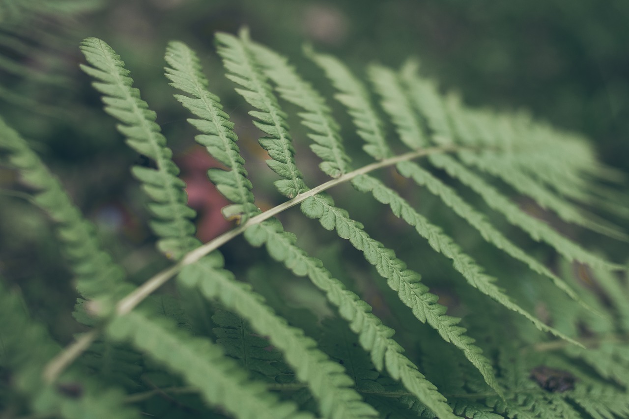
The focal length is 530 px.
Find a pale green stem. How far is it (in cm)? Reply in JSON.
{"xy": [213, 246], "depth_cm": 20.7}
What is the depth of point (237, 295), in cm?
19.8
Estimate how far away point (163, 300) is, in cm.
24.6
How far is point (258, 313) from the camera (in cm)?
19.7
